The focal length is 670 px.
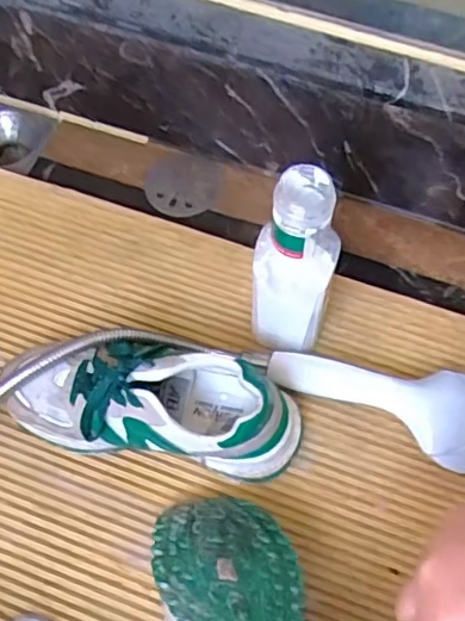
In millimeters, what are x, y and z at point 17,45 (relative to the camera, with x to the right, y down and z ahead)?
(-207, -253, 660)

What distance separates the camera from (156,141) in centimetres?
71.4

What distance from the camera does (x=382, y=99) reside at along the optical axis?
0.56 meters

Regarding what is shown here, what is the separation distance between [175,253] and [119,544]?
272 mm

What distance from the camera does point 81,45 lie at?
628 millimetres

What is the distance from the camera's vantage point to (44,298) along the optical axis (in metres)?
0.62

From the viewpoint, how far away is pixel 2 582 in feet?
1.68

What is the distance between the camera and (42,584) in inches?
20.07

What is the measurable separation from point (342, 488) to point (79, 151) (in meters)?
0.43

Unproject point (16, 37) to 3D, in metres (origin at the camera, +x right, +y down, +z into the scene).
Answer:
(-0.204, -0.257, 0.648)

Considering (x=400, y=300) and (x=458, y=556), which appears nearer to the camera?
(x=458, y=556)

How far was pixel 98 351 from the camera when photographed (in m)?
0.54

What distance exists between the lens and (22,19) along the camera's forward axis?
624 mm

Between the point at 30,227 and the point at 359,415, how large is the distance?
1.185 ft

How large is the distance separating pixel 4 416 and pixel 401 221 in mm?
422

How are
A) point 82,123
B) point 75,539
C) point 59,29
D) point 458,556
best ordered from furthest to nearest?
point 82,123, point 59,29, point 75,539, point 458,556

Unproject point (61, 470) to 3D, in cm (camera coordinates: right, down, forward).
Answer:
(-14.3, 13.4, 55.0)

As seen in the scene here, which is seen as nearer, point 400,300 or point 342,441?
point 342,441

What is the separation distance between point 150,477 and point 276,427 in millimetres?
125

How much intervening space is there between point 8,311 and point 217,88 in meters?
0.28

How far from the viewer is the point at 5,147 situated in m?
0.75

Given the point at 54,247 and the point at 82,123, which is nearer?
the point at 54,247

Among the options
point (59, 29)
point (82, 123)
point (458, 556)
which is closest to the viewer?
point (458, 556)
